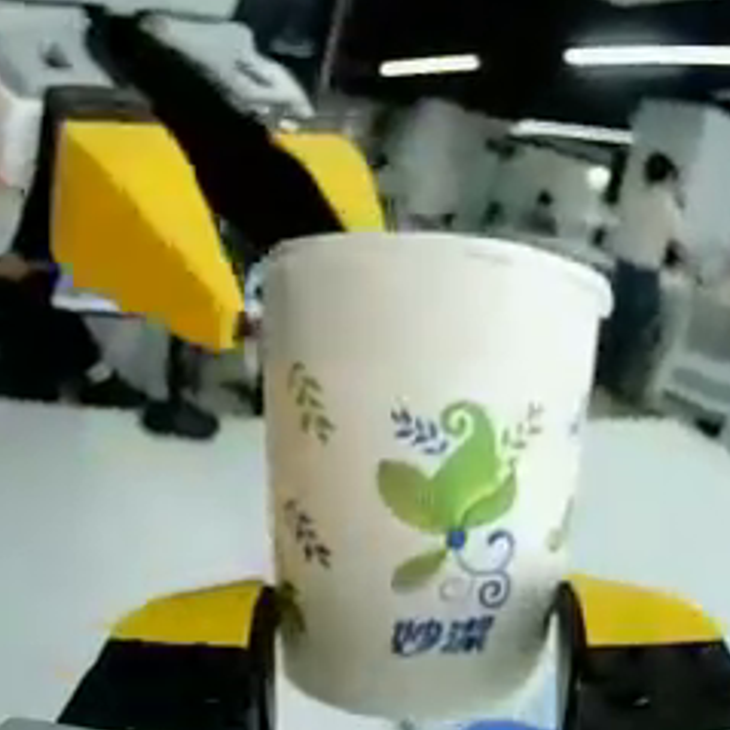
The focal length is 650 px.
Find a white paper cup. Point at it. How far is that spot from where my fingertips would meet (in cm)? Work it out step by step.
Where the fingertips would meet: pixel (456, 558), depth ≈ 12.8 cm
White paper cup: pixel (432, 358), depth ≈ 8.7 cm
Forward = object depth - fingertip depth = 8.7 - 12.8 = -4.1 cm
Right of the fingertips ≈ -0.7 cm
Down from the fingertips ≈ -4.7 cm
Straight-line distance = √(forward² + right² + down²) = √((-4.1)² + (-0.7)² + (-4.7)²) = 6.3 cm
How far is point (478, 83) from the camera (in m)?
5.272
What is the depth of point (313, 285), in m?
0.091
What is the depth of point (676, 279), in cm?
358.7
